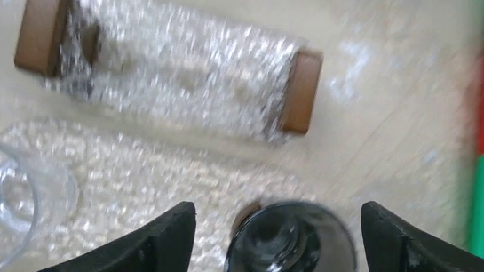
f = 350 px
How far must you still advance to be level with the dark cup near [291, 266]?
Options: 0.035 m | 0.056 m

0.035 m

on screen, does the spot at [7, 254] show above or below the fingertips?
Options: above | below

below

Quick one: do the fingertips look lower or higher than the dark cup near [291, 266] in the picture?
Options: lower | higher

higher

